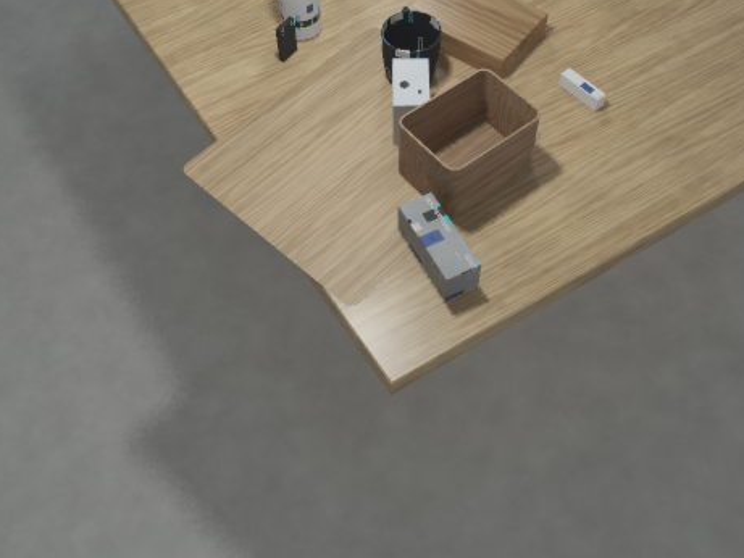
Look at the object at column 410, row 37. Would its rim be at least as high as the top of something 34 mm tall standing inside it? yes
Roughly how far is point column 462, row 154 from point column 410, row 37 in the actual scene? 184 mm
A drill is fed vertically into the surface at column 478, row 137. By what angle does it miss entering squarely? 0°
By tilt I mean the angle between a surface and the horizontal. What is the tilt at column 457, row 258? 0°
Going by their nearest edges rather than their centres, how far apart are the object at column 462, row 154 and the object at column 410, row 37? 73 mm
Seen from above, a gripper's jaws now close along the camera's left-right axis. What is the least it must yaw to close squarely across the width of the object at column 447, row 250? 25°
